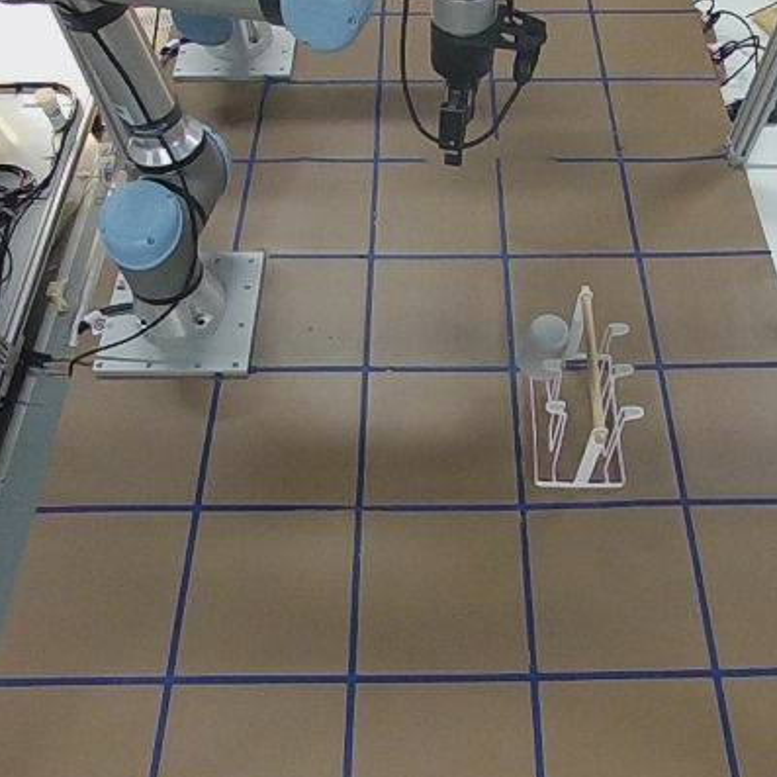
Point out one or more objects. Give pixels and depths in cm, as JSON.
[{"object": "white wire cup rack", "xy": [576, 421], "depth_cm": 112.7}]
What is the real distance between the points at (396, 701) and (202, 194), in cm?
78.4
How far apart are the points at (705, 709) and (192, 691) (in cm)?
66.0
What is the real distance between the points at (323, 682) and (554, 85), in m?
1.249
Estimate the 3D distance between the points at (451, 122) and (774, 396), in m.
0.675
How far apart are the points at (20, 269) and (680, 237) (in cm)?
186.2
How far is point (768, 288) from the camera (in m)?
1.256
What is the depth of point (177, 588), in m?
1.003
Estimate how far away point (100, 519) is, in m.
1.054
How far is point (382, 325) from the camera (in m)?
1.223
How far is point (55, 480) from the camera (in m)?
1.082
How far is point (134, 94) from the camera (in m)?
0.977
